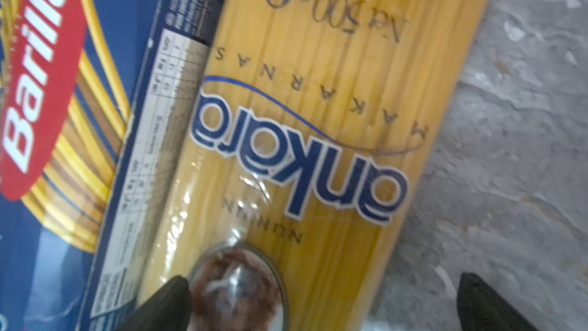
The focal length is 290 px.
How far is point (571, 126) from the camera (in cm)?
9.7
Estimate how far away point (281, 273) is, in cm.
9.3
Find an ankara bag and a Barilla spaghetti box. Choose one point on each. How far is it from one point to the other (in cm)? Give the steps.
Ankara bag: pixel (332, 73), depth ≈ 8.9 cm
Barilla spaghetti box: pixel (40, 59), depth ≈ 8.9 cm
Offset across the image ≈ 9.0 cm
Depth offset = 8.9 - 8.9 = 0.0 cm
Distance = √(offset across the image² + depth offset²) = √(9.0² + 0.0²) = 9.0 cm
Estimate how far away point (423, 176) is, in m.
0.108
